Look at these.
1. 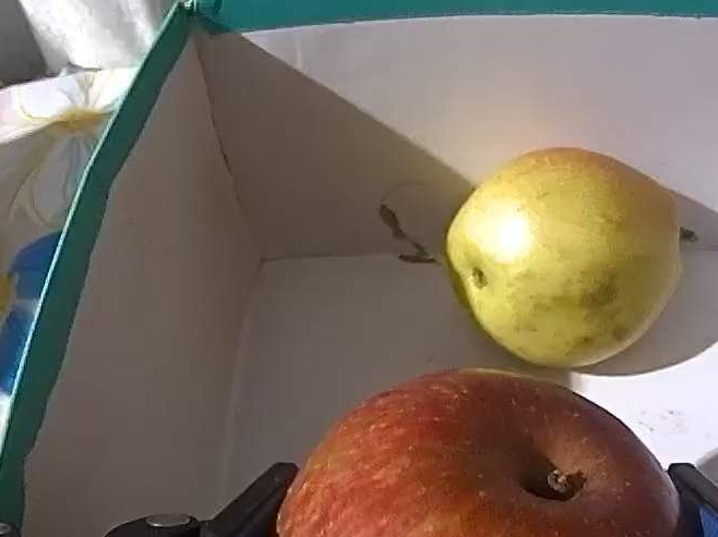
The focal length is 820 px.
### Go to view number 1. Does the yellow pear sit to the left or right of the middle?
right

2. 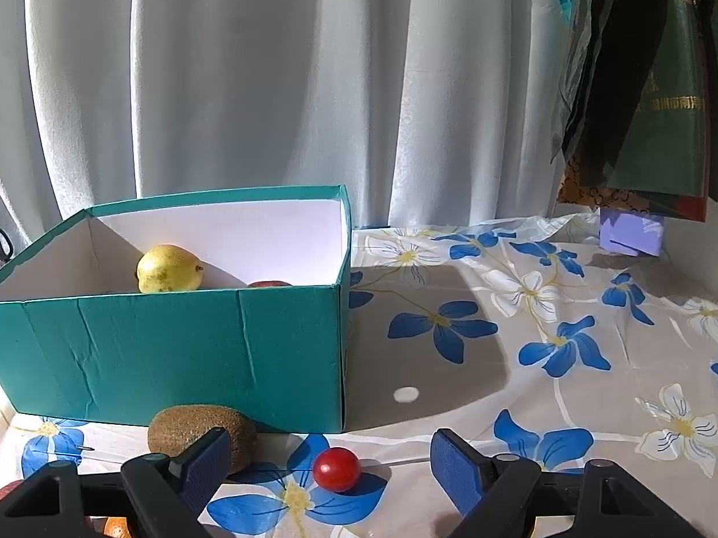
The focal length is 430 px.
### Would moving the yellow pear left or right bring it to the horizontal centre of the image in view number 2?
right

